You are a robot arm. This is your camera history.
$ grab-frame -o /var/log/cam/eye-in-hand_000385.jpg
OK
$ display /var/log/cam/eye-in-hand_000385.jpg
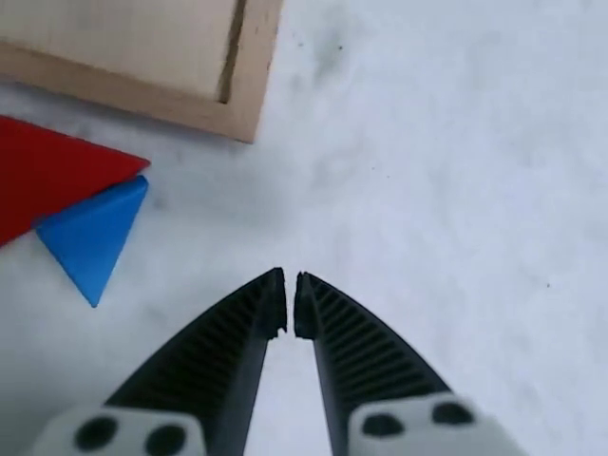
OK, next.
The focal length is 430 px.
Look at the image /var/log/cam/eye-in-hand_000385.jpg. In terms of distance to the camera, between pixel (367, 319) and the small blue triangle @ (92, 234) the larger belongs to the small blue triangle @ (92, 234).
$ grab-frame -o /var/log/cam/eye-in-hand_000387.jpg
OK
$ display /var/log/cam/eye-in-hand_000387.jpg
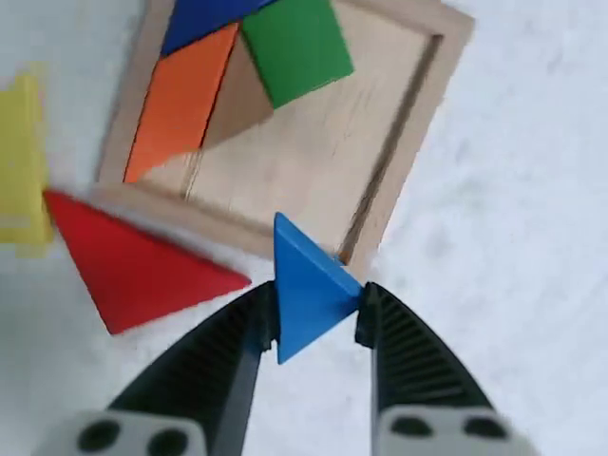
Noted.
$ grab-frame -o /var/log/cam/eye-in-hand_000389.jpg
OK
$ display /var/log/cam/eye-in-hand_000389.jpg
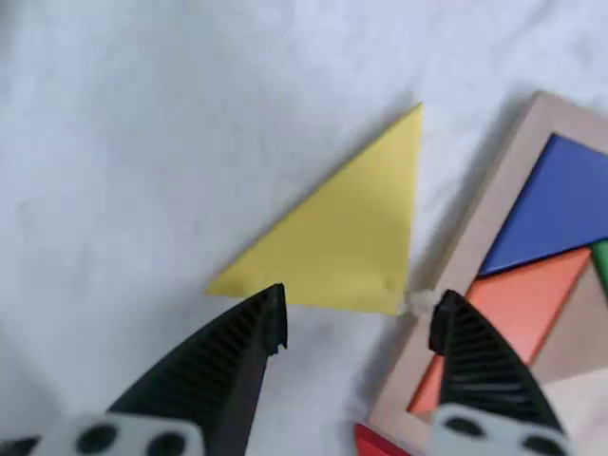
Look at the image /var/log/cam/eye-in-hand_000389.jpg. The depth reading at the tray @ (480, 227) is fourteen centimetres.
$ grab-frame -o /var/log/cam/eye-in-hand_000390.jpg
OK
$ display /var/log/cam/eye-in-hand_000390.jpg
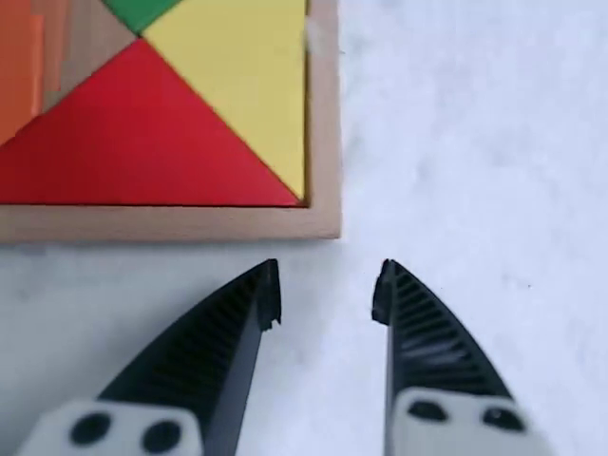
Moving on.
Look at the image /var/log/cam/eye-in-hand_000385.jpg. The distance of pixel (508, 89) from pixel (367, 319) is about nine centimetres.
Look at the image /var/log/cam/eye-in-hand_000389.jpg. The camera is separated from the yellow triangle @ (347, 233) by fourteen centimetres.
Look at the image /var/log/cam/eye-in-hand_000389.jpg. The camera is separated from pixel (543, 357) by fourteen centimetres.
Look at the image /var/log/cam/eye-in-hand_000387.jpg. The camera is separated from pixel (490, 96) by eighteen centimetres.
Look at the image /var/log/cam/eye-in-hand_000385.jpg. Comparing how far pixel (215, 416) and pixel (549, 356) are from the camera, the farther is pixel (549, 356).
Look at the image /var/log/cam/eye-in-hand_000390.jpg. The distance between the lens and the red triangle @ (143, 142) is twelve centimetres.
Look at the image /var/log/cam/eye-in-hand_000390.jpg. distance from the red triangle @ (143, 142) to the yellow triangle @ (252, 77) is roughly four centimetres
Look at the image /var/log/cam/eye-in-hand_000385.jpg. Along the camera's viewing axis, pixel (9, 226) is thirteen centimetres out.
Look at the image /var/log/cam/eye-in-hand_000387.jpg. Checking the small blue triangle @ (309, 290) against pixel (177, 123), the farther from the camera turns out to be pixel (177, 123).
